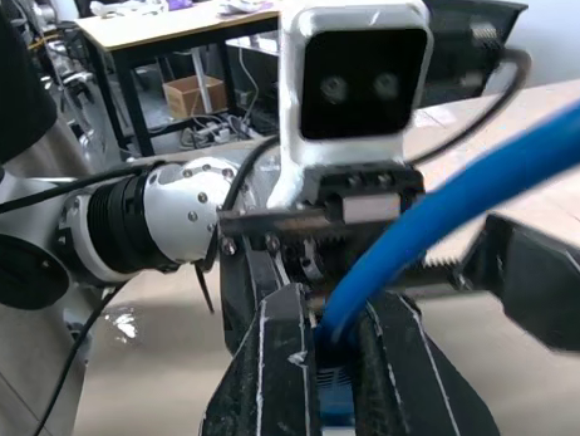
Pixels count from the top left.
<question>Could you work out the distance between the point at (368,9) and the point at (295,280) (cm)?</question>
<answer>9.0 centimetres.</answer>
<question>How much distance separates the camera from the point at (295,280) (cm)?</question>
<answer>16.8 centimetres.</answer>
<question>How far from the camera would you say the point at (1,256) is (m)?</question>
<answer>0.276 metres.</answer>
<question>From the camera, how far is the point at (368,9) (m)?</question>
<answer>0.159 metres.</answer>
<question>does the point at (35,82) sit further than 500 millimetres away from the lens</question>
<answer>Yes.</answer>
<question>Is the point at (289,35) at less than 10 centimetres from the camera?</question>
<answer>No.</answer>
